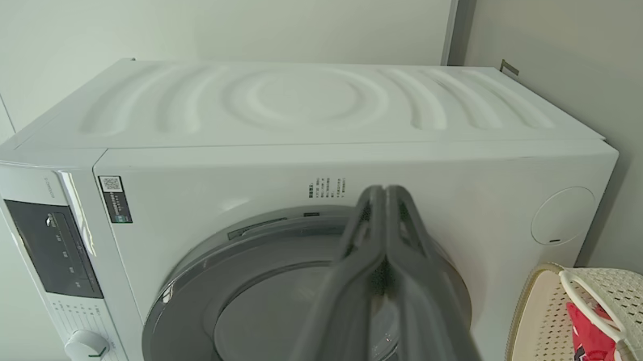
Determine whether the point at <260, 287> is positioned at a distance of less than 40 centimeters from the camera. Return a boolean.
false
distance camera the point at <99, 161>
around 48.8 centimeters
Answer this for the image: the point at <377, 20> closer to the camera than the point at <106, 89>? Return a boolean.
false
